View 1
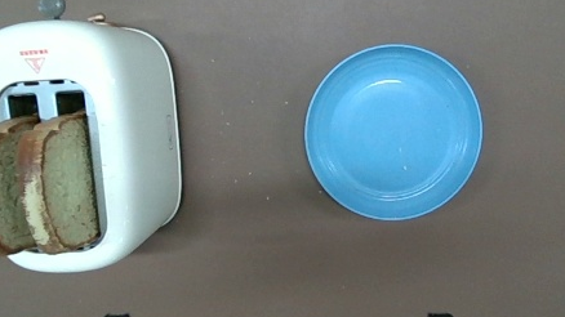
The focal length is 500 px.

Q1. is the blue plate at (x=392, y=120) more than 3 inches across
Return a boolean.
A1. True

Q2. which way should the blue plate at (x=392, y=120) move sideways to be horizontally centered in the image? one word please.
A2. Left

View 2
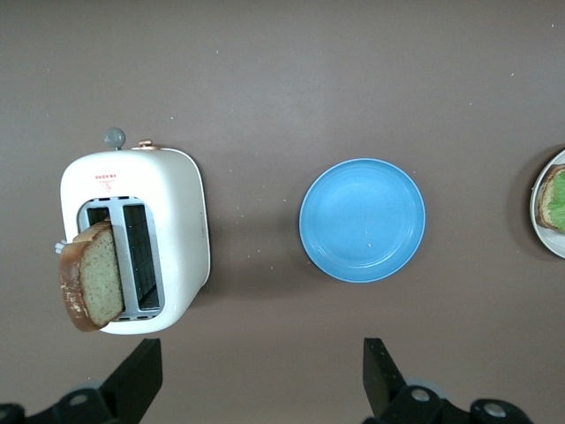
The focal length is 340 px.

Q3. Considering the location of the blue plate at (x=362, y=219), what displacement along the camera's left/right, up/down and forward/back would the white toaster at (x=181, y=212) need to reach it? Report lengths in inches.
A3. 10.0 inches to the right, 0.4 inches down, 5.1 inches forward

